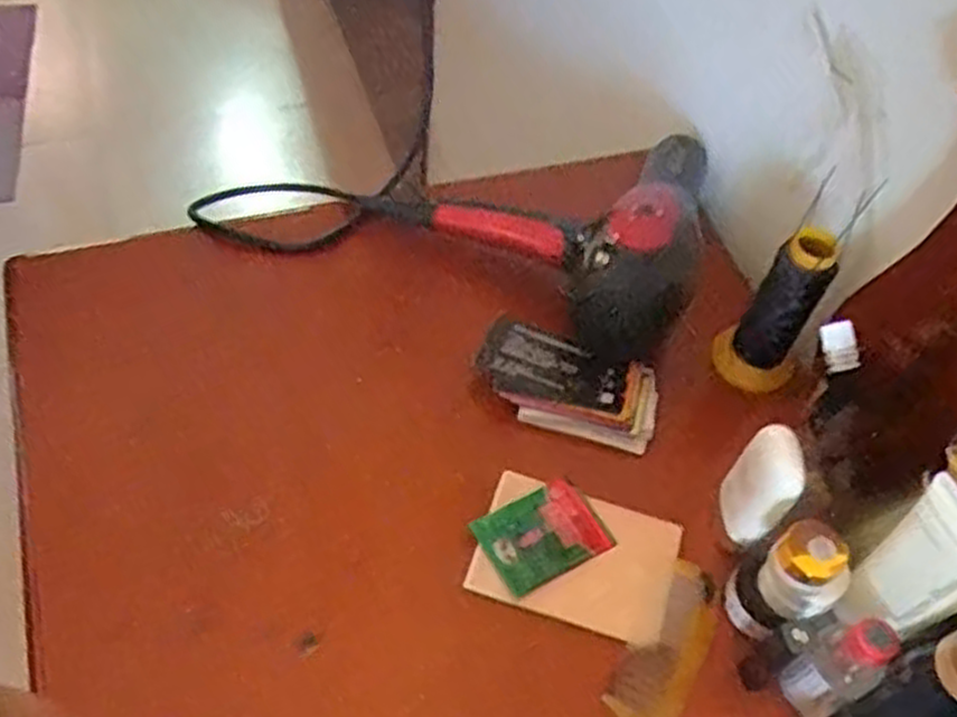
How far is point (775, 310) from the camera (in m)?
0.58
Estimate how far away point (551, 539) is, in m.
0.56
